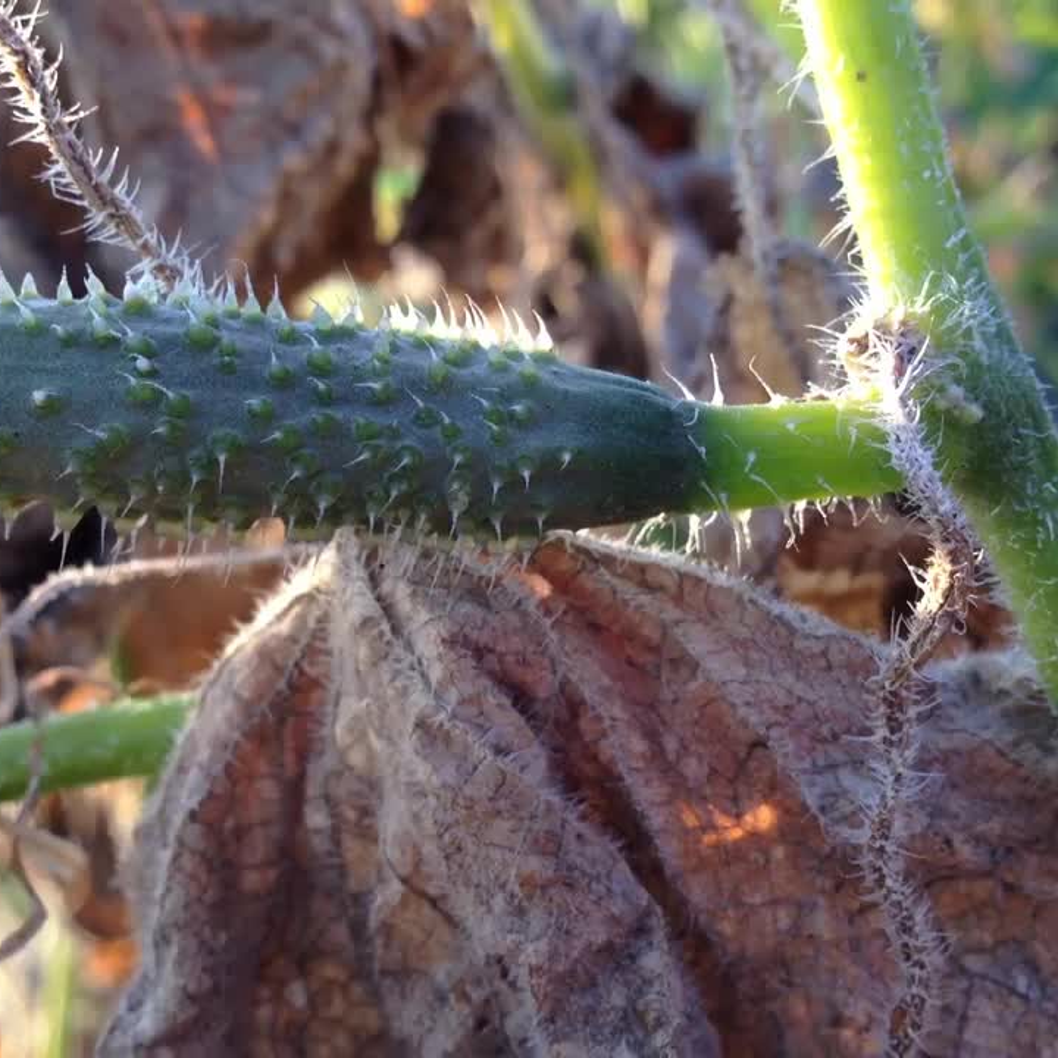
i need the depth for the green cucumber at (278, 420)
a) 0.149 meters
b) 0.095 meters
a)
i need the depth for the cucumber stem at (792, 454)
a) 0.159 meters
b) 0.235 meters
a)
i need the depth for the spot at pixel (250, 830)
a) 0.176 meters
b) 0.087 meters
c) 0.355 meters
a)
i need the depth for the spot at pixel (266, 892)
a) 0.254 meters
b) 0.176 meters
b)
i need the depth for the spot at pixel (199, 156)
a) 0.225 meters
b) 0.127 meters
a)
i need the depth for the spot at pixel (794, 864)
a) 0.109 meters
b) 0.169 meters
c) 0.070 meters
b)
